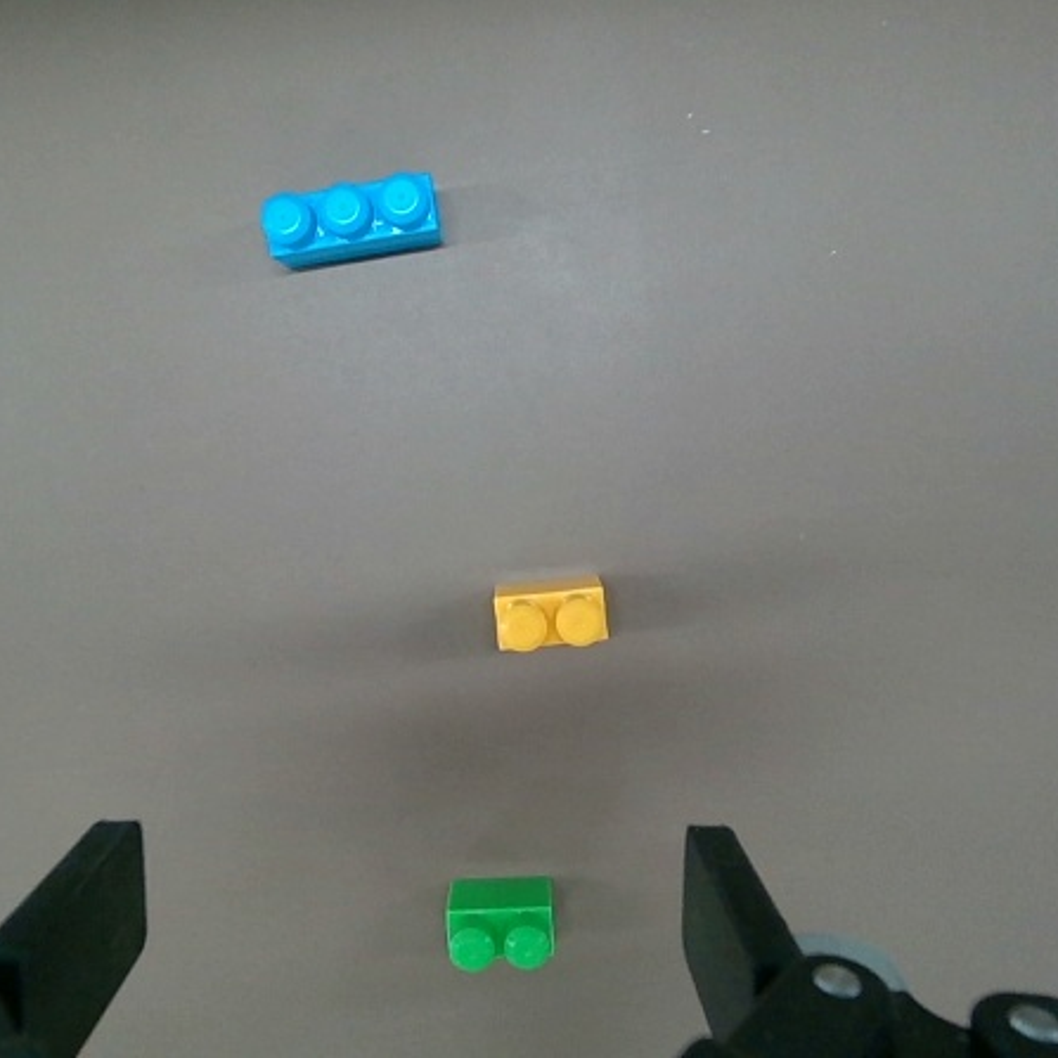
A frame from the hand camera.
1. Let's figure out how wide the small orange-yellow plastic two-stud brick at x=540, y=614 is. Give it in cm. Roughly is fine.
4 cm
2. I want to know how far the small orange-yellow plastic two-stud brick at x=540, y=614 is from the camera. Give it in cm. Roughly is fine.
51 cm
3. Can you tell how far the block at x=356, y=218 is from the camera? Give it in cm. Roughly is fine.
49 cm
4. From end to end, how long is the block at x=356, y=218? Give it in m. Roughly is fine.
0.09 m
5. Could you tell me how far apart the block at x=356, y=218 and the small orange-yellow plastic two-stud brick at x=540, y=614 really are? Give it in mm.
237 mm
